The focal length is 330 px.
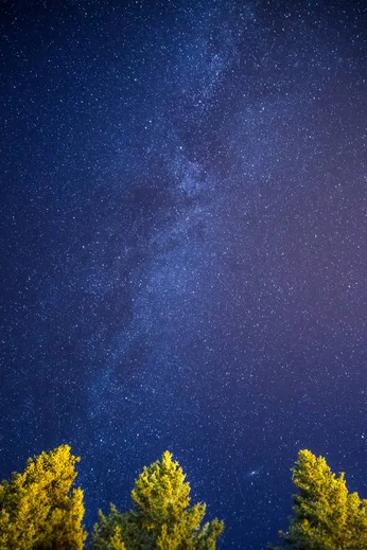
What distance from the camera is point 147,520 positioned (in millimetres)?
10590

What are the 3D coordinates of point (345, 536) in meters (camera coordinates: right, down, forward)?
(5.01, 8.22, 9.69)

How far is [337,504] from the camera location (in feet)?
34.0

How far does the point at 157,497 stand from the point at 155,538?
1232mm

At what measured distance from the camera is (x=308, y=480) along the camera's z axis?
11423mm

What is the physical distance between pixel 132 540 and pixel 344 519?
6802 mm

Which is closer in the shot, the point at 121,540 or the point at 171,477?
the point at 121,540

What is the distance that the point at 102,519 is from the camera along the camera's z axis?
408 inches

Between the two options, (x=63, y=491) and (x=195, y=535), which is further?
(x=63, y=491)

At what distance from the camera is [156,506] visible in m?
10.6

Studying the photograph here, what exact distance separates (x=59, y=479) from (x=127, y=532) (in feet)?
11.5

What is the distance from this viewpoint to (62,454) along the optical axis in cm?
1280

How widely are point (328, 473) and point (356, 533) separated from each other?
6.94ft

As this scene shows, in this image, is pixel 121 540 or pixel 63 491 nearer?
pixel 121 540

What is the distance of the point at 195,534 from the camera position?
9.93 meters

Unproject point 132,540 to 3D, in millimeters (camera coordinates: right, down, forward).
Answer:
(-1668, 8694, 9984)

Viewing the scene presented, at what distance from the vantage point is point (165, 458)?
42.7 ft

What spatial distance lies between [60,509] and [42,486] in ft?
3.42

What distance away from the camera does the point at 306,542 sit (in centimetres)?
975

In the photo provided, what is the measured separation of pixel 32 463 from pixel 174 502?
5.89 meters

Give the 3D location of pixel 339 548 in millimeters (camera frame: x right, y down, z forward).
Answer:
(4737, 8385, 9443)
